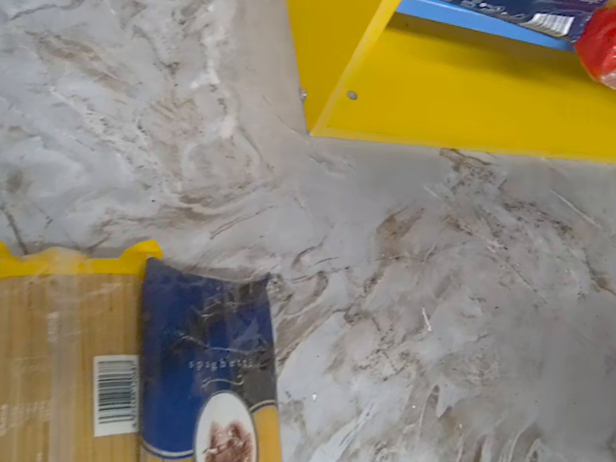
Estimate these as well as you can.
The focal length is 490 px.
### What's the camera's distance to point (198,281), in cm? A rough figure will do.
31 centimeters

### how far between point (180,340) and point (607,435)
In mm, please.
359 millimeters

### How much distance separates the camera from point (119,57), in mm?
385 millimeters

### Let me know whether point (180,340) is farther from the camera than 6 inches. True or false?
True

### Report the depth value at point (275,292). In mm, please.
351 millimeters

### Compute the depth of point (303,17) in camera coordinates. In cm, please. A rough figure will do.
43 centimeters

